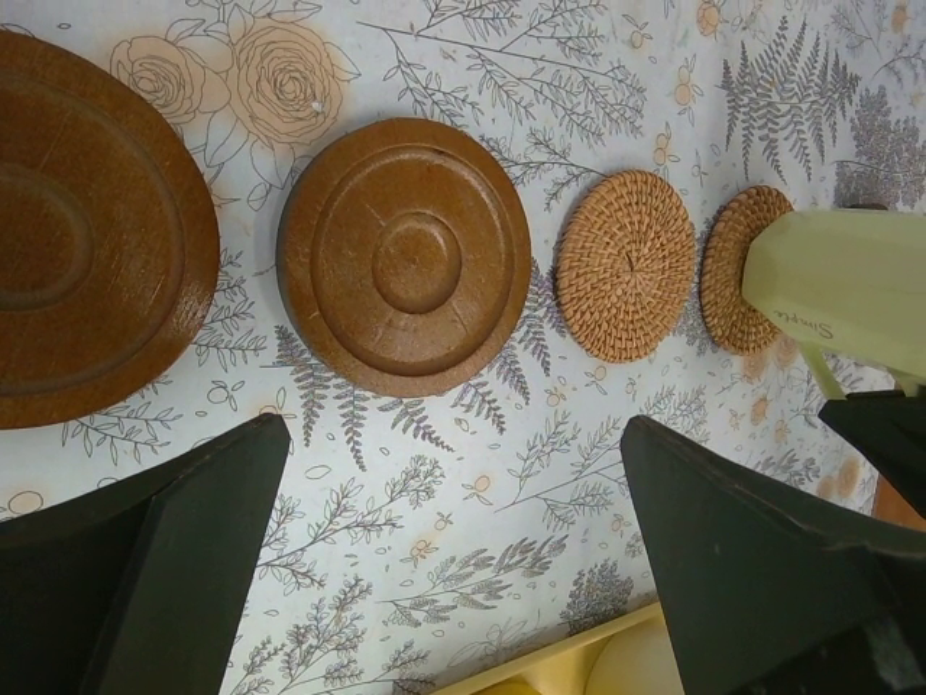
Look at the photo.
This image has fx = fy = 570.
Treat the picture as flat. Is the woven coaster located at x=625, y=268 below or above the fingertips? above
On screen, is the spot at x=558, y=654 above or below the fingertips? below
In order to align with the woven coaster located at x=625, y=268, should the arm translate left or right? right
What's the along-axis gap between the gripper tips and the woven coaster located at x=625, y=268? around 139 mm
